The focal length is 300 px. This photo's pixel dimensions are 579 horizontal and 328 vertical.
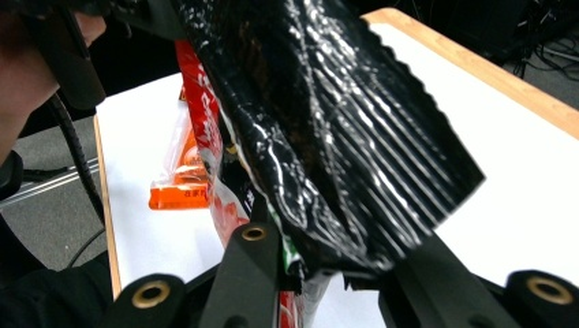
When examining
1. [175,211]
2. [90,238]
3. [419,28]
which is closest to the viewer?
[175,211]

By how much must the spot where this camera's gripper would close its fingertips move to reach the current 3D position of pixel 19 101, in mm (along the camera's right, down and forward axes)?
(-182, -47, 78)

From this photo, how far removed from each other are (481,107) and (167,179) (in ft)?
1.319

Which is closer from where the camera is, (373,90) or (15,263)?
(373,90)

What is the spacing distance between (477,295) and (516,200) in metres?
0.313

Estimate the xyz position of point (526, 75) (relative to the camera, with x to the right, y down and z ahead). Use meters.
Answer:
(1.153, -0.427, 1.429)

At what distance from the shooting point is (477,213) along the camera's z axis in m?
0.293

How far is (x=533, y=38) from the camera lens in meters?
1.410

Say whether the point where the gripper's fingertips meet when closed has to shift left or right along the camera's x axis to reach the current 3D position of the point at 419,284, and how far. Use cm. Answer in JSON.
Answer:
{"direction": "right", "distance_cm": 1.7}

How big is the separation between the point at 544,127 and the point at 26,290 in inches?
25.66

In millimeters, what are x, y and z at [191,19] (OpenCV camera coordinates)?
(-28, -42, 86)

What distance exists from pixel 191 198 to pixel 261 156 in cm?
28.0

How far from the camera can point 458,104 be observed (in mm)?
388

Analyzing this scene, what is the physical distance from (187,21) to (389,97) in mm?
63

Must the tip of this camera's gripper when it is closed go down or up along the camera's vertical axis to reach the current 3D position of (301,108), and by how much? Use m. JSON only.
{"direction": "up", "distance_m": 0.018}

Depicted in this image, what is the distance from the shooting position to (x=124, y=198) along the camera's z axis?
1.122 feet

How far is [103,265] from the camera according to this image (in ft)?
1.269

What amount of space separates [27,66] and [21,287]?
325 millimetres

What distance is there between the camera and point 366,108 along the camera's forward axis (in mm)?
61

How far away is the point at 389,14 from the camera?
0.571m

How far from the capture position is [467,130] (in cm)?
36.0

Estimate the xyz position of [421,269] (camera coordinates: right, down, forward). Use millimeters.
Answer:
(28, 22, 62)

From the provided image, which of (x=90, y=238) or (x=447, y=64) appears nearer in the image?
(x=447, y=64)

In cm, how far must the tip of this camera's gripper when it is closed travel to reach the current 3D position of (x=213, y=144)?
6.2

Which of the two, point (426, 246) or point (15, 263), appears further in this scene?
point (15, 263)

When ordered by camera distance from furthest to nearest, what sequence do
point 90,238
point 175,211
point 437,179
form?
point 90,238 > point 175,211 > point 437,179

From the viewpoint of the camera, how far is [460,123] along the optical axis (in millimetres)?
367
